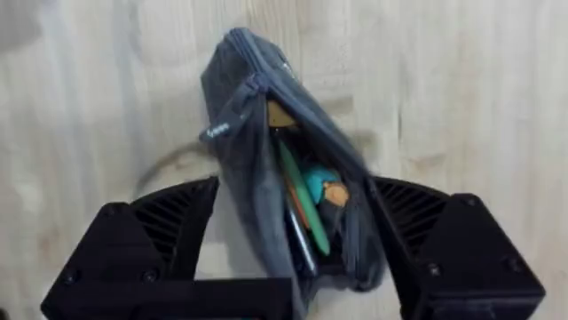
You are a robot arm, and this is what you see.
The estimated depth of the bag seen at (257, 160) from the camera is 9.0 inches.
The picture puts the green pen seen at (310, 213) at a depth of 10.9 inches.
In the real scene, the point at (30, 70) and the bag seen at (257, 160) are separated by 8.7 inches, point to point.
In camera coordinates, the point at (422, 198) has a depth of 5.9 inches.
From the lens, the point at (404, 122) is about 12.3 inches away.
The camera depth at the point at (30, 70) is 11.0 inches.
